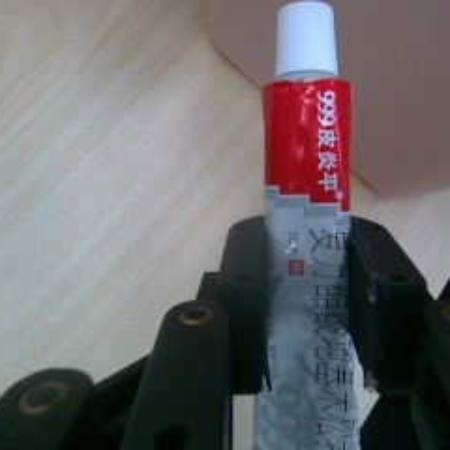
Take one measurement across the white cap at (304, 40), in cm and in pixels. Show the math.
Physical span: about 1.4 cm
Opposite edges: (276, 40), (334, 40)
Span in pixels = 334 - 276 = 58 px
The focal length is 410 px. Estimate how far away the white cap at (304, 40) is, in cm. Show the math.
Distance from the camera = focal length * physical span / span in pixels = 410 * 1.4 / 58 = 9.9 cm
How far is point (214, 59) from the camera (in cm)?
20.8
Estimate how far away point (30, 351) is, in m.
0.17
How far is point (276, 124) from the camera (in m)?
0.10
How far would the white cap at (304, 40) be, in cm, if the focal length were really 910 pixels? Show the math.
Distance from the camera = focal length * physical span / span in pixels = 910 * 1.4 / 58 = 22.0 cm
